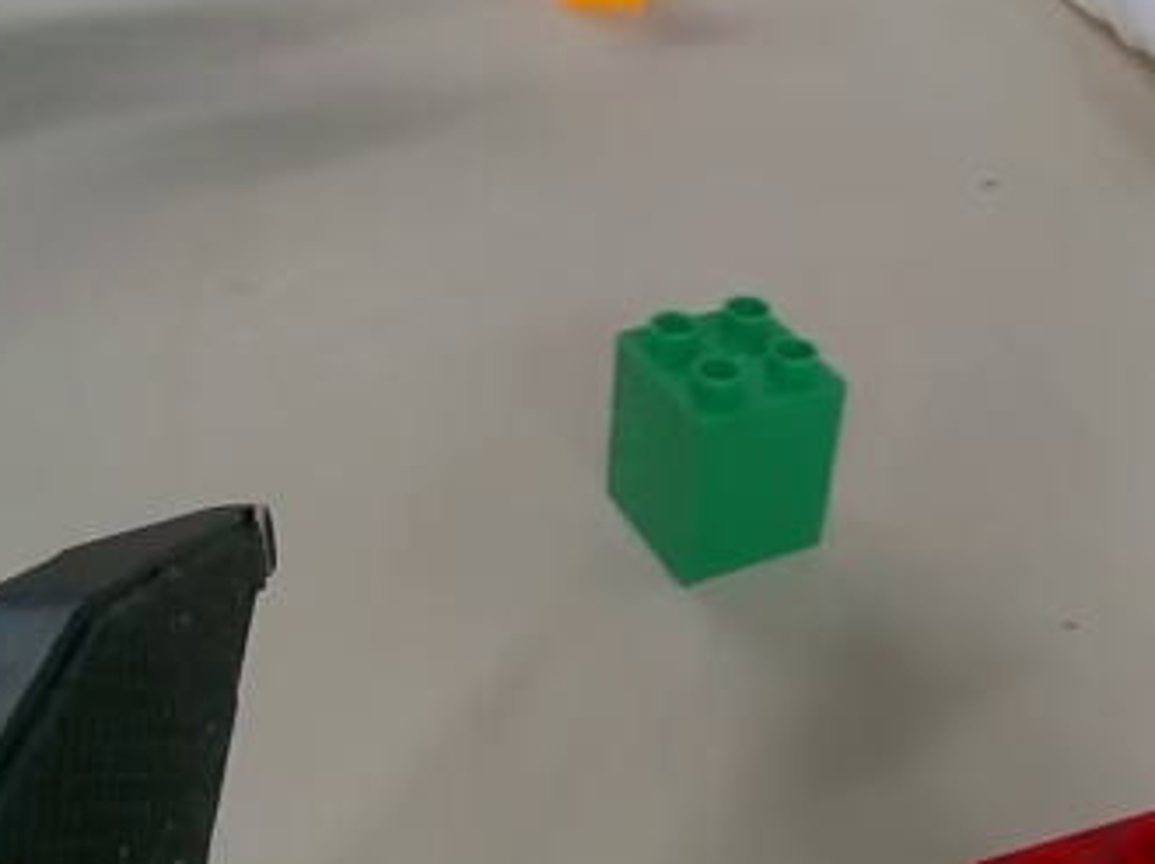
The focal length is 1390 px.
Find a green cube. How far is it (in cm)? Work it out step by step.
Position in the image: (726, 400)
Opposite edges: (614, 435), (834, 450)
Size in pixels = √((834 - 614)² + (450 - 435)²) = 221 px
Actual size ≈ 4.1 cm
Depth = focal length · actual size / size in pixels = 1390 · 4.1 / 221 = 25.8 cm
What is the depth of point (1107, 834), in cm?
17.0
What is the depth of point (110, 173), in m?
0.367
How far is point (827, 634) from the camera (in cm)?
24.8
